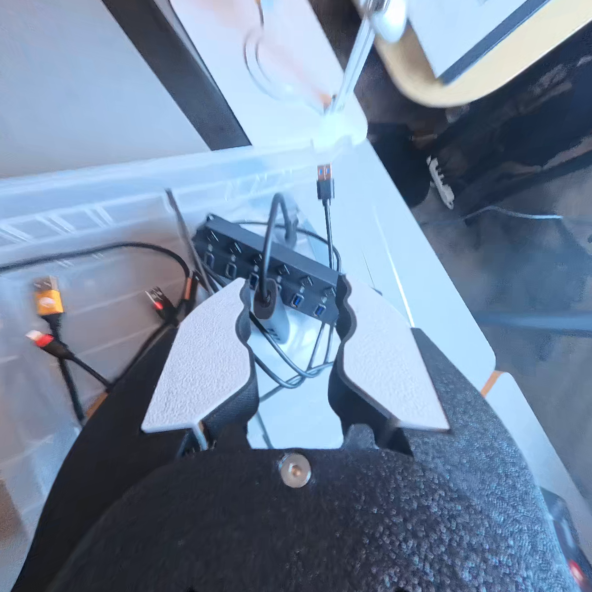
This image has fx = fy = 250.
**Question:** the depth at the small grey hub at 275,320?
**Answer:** 18.3 centimetres

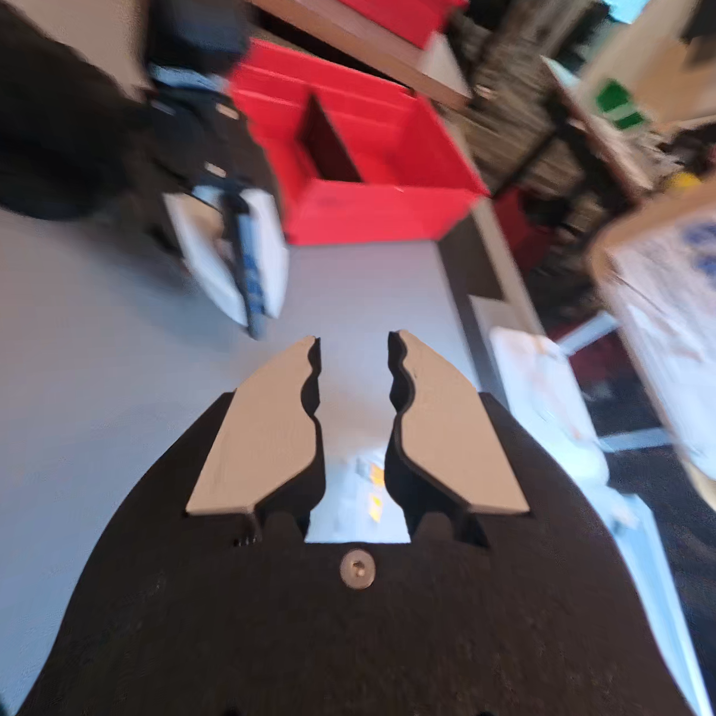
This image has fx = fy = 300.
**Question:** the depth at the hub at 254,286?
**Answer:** 21.3 centimetres

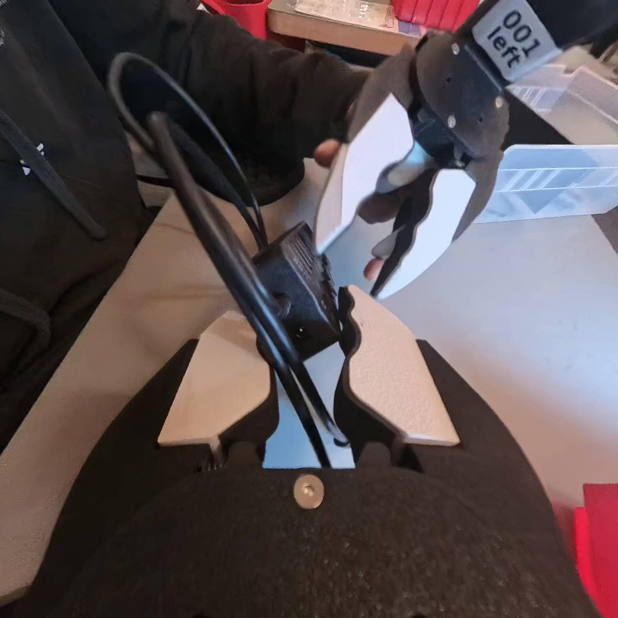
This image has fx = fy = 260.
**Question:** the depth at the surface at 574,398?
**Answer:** 22.4 centimetres

